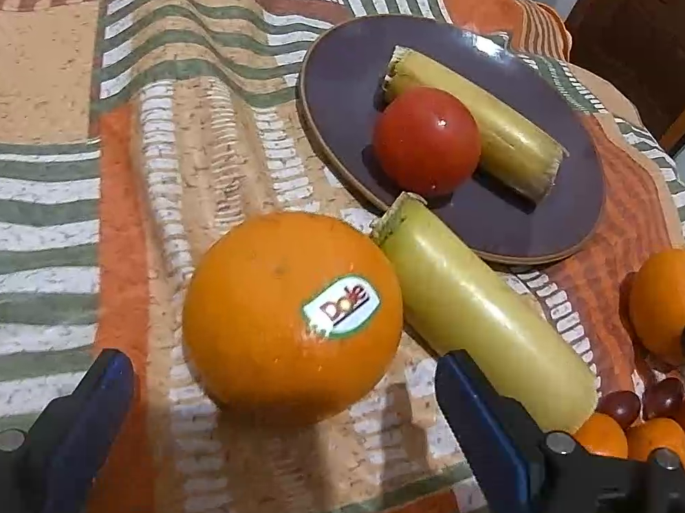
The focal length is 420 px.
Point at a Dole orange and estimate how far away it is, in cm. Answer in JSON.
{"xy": [292, 314], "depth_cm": 10.2}
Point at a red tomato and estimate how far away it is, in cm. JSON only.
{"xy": [428, 141], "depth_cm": 16.1}
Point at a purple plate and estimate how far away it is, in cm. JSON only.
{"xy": [340, 84], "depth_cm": 21.2}
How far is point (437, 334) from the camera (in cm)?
13.6
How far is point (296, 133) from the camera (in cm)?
20.0
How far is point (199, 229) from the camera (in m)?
0.153
